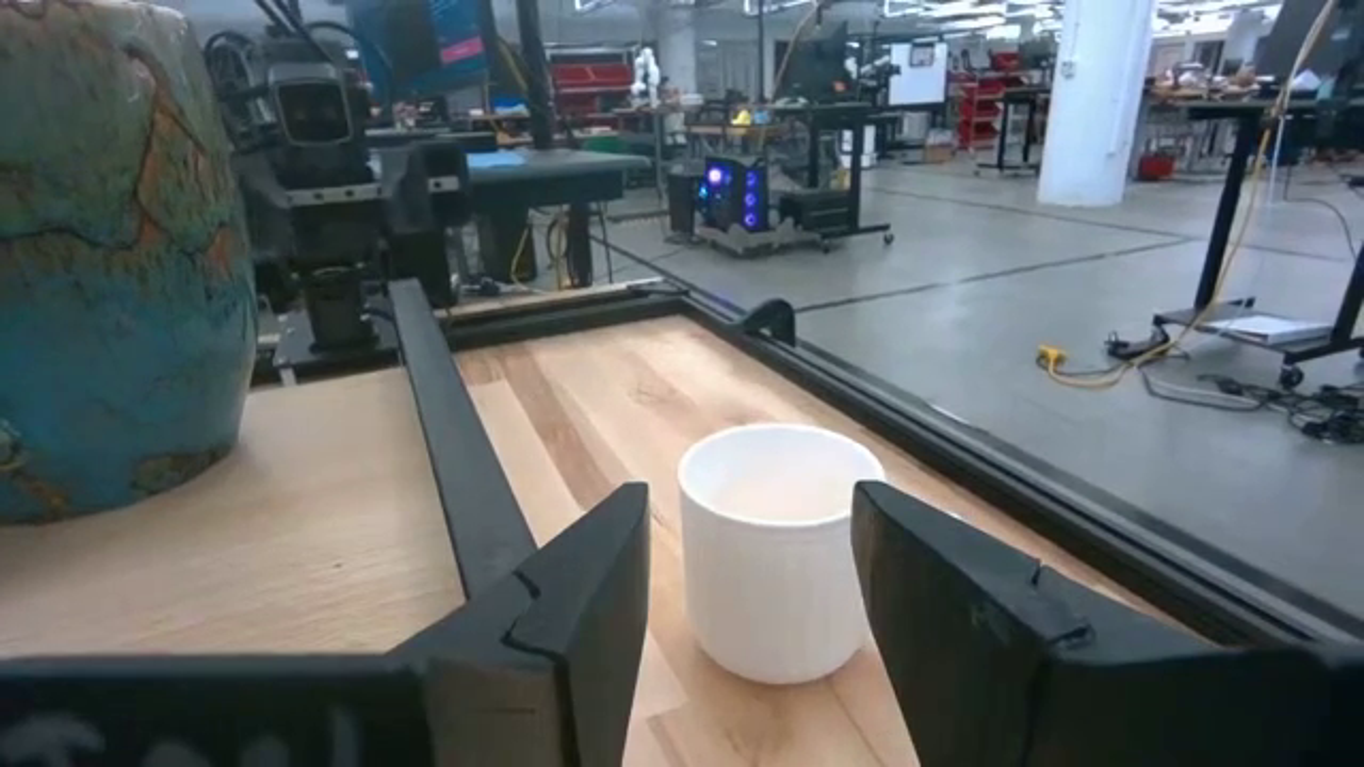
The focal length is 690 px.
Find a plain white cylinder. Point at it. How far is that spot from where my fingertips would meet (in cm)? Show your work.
Where the fingertips would meet: at (752, 503), depth ≈ 10.9 cm
Plain white cylinder: at (774, 595), depth ≈ 28.0 cm
Ahead = object depth - fingertip depth = 28.0 - 10.9 = 17.1 cm
Right of the fingertips ≈ 2.6 cm
Down from the fingertips ≈ 6.6 cm
Straight-line distance = √(ahead² + right² + down²) = √(17.1² + 2.6² + 6.6²) = 18.5 cm
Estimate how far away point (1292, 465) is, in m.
2.199
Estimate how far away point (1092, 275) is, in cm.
408.8
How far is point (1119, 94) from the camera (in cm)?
486.5
